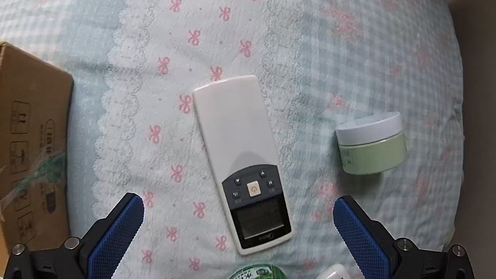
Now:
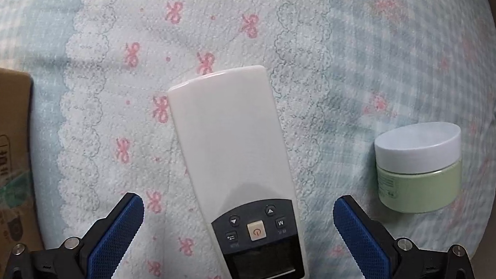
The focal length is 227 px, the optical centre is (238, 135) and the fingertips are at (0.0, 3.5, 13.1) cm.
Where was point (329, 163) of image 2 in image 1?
[302, 143]
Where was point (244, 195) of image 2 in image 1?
[244, 161]
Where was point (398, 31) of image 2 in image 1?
[354, 48]
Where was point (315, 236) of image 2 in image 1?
[297, 200]
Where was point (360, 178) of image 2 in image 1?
[327, 155]
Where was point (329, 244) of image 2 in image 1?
[309, 208]
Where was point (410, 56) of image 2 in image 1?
[364, 66]
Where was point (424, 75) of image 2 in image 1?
[376, 79]
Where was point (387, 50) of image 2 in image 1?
[344, 63]
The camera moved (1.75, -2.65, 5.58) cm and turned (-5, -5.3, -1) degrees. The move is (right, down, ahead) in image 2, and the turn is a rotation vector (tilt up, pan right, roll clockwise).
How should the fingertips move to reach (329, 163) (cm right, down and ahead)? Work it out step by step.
In image 1: (302, 143)
Lens distortion: small
Without the rotation = (302, 143) rotated by (5, 5.3, 1) degrees = (325, 124)
Parallax in y = 124 - 163 = -39 px
Pixels from centre = 124 - 135 = -11 px
Depth = (focal length · move down - pixels from centre · move ahead) / parallax = (227 · (-2.65) - (-11) · 5.58) / (-39) = (-601.55 - (-61.38)) / (-39) = -540.17 / (-39) = 13.9 cm
Right of the camera ≈ 6.0 cm
Down from the camera ≈ 1.8 cm
Offset = (right, down, depth) - fingertips = (6.0, 1.8, 13.9) - (0.0, 3.5, 13.1) = (6.0, -1.7, 0.8) cm
Would the fingertips close on that exact spot? no
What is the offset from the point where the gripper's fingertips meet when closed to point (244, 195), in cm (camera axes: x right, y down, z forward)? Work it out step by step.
In image 1: (244, 161)
Lens distortion: small
Without the rotation = (244, 161) rotated by (5, 5.3, 1) degrees = (265, 141)
Parallax in y = 141 - 195 = -54 px
Pixels from centre = 141 - 135 = 6 px
Depth = (focal length · move down - pixels from centre · move ahead) / parallax = (227 · (-2.65) - 6 · 5.58) / (-54) = (-601.55 - 33.48) / (-54) = -635.03 / (-54) = 11.8 cm
Right of the camera = (x - centre x) · depth / focal length = (244 - 238) · 11.8 / 227 = 0.3 cm
Down from the camera = (y - centre y) · depth / focal length = (195 - 135) · 11.8 / 227 = 3.1 cm
Offset = (right, down, depth) - fingertips = (0.3, 3.1, 11.8) - (0.0, 3.5, 13.1) = (0.3, -0.4, -1.3) cm
Would the fingertips close on that exact spot? yes
